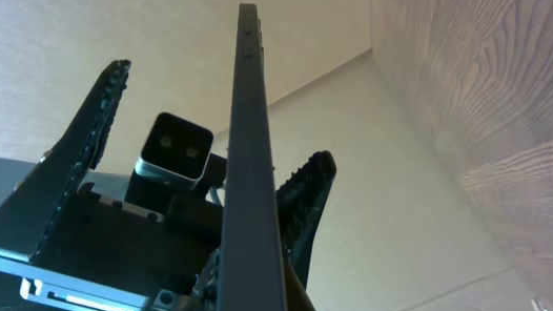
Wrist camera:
Ranking the spot at pixel column 435, row 228 and the spot at pixel column 303, row 241 by distance from the camera, which comes out farther?

the spot at pixel column 435, row 228

How far does the spot at pixel column 426, row 32 sit from the spot at pixel column 354, row 271? Use millimetres. A rough figure will do.

~619 mm

please estimate depth for the spot at pixel column 314, row 148
Use millimetres. A rough figure will do.

~935 mm

Depth comparison between the spot at pixel column 354, row 271 and the spot at pixel column 267, row 27: which is farther?

the spot at pixel column 354, row 271

